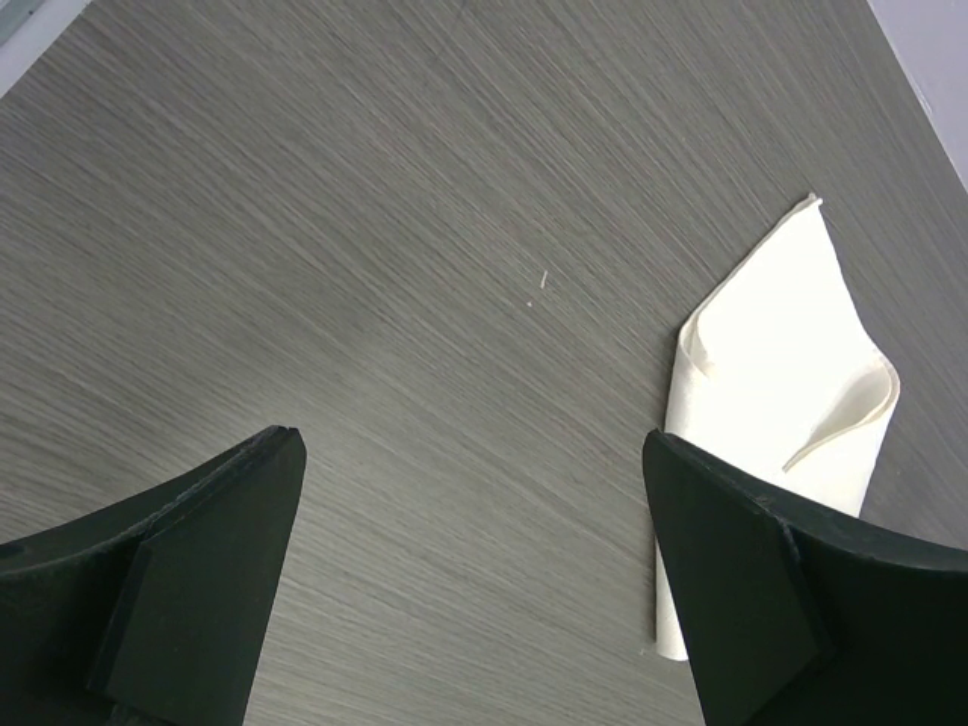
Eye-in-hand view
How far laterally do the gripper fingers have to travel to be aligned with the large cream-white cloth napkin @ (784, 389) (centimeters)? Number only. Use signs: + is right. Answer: 24.0
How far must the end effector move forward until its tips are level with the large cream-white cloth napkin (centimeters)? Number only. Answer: 20.0
